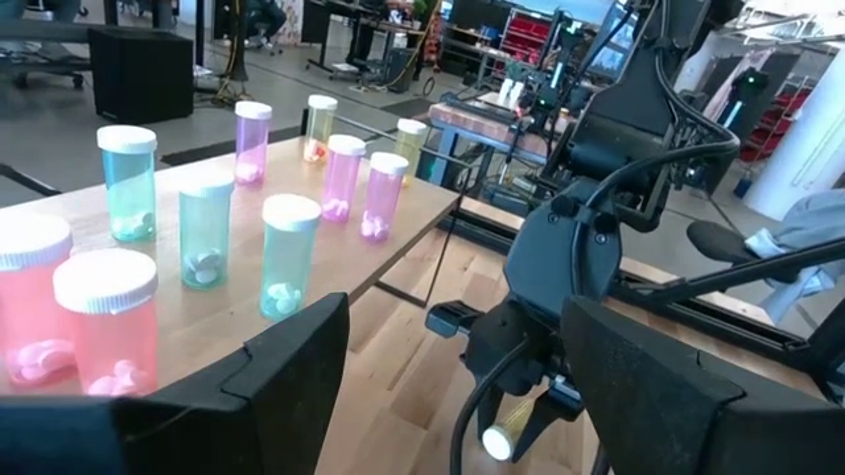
1. Shift the hand to face the bottle at [127, 144]: how much over and up or down? Answer in a sentence.
To face the bottle at [127, 144] head-on, the hand should translate 167 mm to the left and 27 mm up.
2. How far apart are the fingertips and the white cap at [107, 277]? Answer in a sentence.
The gap from the gripper tips to the white cap at [107, 277] is around 111 mm.
3. Along the direction of approach, how far does the bottle at [127, 144] lie ahead of the tips? Answer in a sentence.
The along-axis distance from the fingertips to the bottle at [127, 144] works out to 130 mm.
